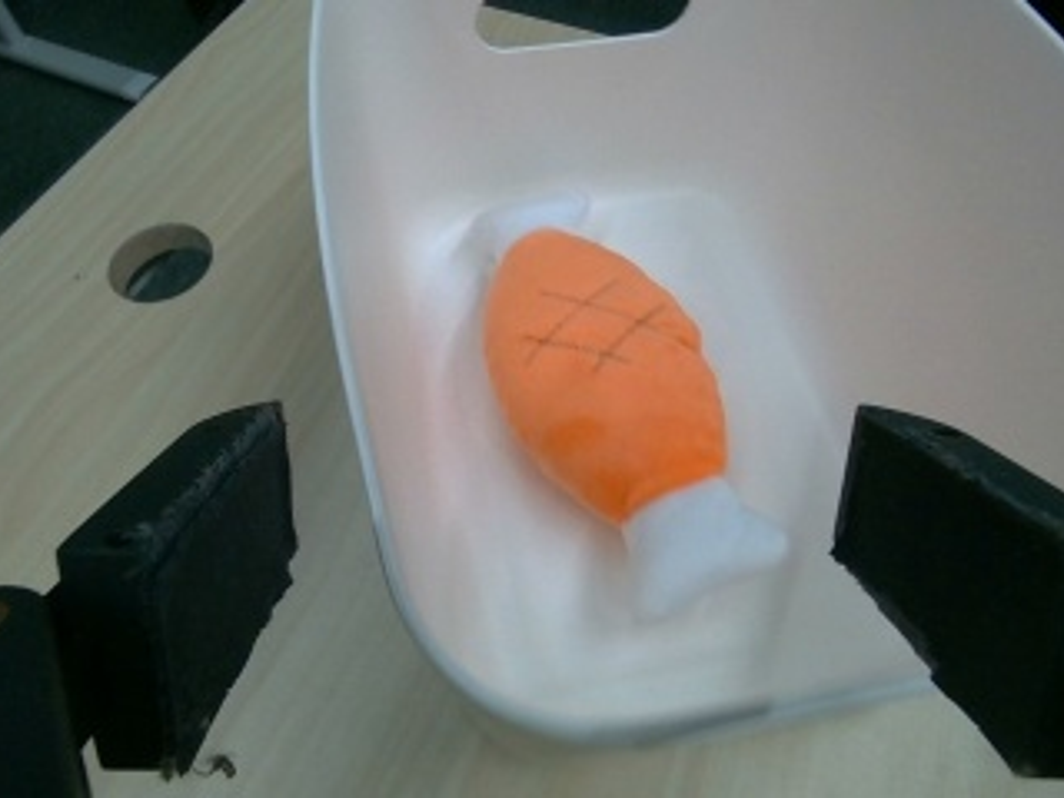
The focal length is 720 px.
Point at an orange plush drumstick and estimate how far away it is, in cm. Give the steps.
Position in the image: (593, 340)
Opposite edges: (522, 443), (703, 359)
Apparent size = √((703 - 522)² + (443 - 359)²) = 200 px
Actual size ≈ 7.2 cm
Distance = focal length · actual size / apparent size = 720 · 7.2 / 200 = 25.9 cm
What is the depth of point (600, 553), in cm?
26.6
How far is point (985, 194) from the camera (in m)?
0.223
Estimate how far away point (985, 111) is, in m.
0.218
